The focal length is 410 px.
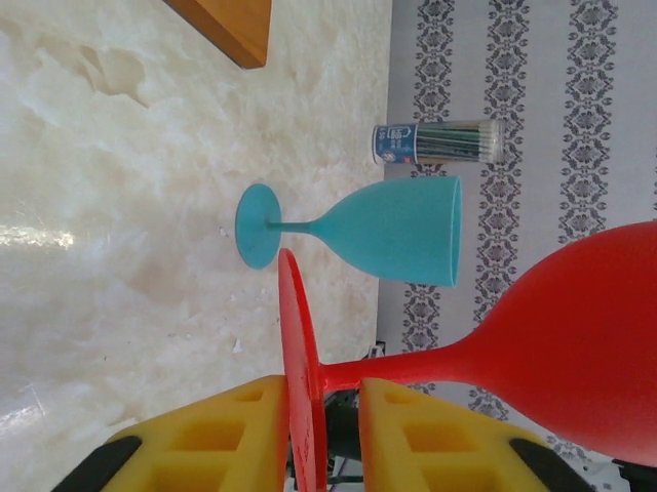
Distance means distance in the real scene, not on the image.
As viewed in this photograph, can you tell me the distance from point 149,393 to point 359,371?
0.185 m

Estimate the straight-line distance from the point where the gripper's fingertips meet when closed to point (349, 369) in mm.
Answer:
21

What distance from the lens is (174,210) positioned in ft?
0.850

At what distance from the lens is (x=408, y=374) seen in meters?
0.117

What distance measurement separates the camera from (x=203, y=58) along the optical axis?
277 millimetres

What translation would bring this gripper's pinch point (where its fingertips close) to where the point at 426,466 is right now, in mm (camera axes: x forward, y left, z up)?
(-36, -14, 3)

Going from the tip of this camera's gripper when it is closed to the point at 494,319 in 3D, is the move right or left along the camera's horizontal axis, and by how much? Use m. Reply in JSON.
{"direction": "right", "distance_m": 0.052}

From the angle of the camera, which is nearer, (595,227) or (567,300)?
(567,300)

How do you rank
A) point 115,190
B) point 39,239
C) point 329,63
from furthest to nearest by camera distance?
point 329,63, point 115,190, point 39,239

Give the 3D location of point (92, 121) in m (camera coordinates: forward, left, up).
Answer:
(0.203, 0.116, 0.065)

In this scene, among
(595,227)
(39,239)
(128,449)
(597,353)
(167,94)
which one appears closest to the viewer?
(128,449)

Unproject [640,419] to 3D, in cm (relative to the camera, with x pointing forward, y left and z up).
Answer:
(10.2, -8.2, -4.4)

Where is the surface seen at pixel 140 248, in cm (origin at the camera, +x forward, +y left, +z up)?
(23.5, 10.6, 0.1)

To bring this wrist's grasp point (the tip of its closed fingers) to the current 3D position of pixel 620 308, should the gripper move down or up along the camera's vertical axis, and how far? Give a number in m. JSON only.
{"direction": "up", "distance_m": 0.019}

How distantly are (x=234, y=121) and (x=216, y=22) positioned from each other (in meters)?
0.073

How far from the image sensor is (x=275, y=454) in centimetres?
7.3

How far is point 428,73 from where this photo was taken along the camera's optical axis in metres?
0.798

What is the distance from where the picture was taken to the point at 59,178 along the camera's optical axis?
188 mm

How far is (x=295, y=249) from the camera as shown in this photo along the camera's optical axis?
0.426 m

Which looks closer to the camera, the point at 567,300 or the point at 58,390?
the point at 567,300

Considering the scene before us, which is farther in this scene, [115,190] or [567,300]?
[115,190]

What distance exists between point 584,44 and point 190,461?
2.900ft

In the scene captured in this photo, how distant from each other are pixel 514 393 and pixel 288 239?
313mm

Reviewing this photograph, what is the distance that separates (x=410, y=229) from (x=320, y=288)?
0.244 meters

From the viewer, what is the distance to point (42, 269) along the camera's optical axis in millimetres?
183

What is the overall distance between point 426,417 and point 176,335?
0.228 meters

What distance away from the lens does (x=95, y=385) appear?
212mm
